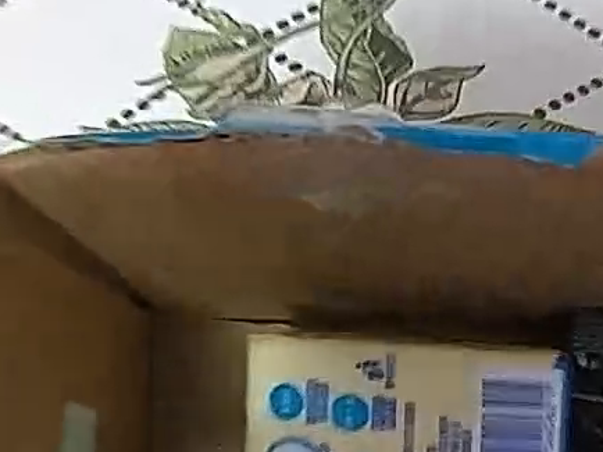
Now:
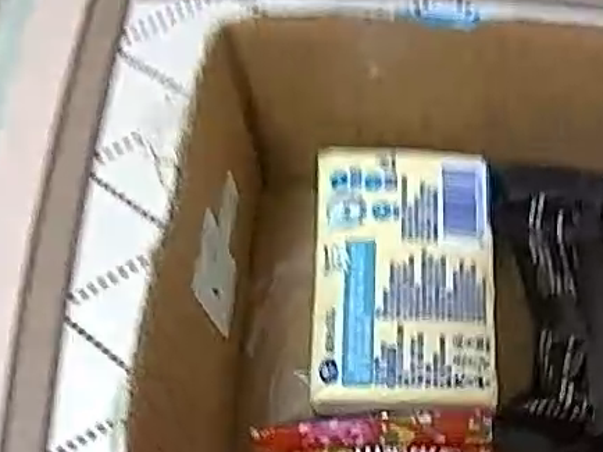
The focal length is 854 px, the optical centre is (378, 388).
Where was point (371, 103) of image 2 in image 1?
[337, 248]
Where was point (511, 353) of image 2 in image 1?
out of view
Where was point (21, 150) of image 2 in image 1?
out of view
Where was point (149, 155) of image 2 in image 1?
out of view
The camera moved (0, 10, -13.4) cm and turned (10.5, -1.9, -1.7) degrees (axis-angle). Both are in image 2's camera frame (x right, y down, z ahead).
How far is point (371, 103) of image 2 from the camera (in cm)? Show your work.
Same point in image 1: (337, 248)
Lens distortion: too large to triangulate
Depth by eye ~ 27.6 cm
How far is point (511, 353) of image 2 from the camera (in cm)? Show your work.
Same point in image 1: out of view, so can't triangulate
Depth by eye ~ 31.1 cm
